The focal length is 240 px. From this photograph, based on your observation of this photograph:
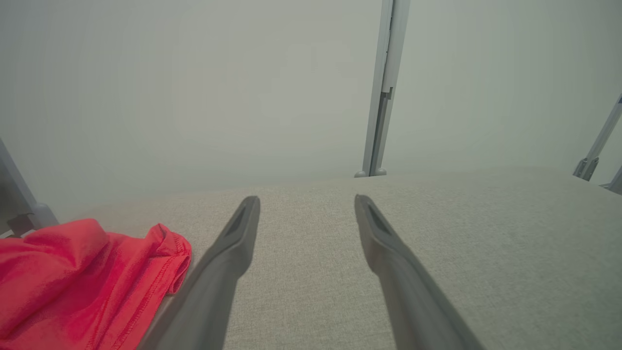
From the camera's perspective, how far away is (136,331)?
0.200 m

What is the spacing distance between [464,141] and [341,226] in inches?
28.82

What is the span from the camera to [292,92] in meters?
0.638

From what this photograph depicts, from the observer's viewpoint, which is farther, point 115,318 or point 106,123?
point 106,123

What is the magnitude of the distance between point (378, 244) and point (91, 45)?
0.729 metres

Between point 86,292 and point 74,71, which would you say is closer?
point 86,292

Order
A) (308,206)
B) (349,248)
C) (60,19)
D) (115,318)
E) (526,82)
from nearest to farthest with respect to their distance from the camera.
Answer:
1. (115,318)
2. (349,248)
3. (308,206)
4. (60,19)
5. (526,82)

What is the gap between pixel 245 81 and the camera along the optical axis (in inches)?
23.66

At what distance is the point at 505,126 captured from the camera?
32.38 inches

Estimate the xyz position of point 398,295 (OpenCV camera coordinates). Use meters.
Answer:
(0.024, 0.030, 0.065)

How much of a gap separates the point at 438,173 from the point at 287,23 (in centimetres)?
49.6

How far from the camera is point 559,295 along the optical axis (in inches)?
9.55

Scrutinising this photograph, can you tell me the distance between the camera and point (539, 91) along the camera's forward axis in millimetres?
778

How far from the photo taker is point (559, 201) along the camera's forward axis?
425 millimetres

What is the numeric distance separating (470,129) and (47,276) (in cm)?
102.1

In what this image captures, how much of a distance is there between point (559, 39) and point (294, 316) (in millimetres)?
1103

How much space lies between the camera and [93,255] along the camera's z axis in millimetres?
235

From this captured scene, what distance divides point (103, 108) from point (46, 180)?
0.268 metres

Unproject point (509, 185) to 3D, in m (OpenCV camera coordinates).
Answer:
(0.402, -0.003, 0.473)

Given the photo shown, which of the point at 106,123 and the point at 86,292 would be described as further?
the point at 106,123

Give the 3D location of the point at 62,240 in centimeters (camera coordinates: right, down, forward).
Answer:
(-24.3, 5.3, 22.1)

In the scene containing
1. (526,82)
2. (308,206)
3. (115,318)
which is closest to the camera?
(115,318)

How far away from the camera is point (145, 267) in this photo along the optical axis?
0.254 m
